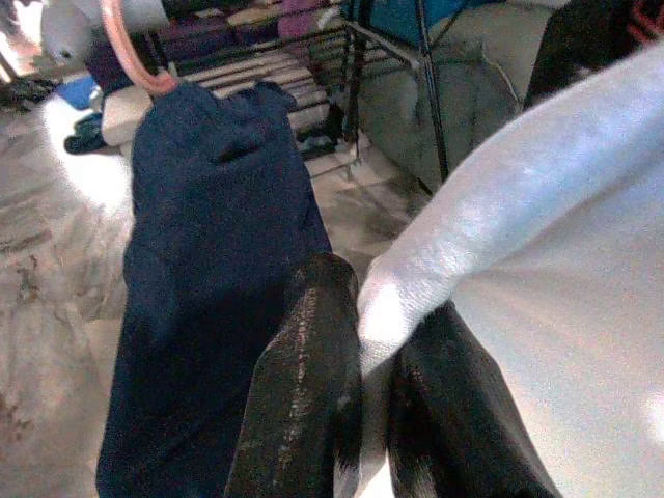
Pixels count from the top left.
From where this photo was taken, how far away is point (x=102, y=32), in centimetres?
Approximately 21.2 centimetres
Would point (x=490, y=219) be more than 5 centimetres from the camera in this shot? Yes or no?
Yes
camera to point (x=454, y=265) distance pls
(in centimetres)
Approximately 6.4 centimetres
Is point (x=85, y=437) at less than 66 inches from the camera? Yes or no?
Yes
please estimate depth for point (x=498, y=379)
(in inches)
Approximately 2.4 inches
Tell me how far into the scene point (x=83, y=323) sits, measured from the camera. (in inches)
Approximately 43.4 inches
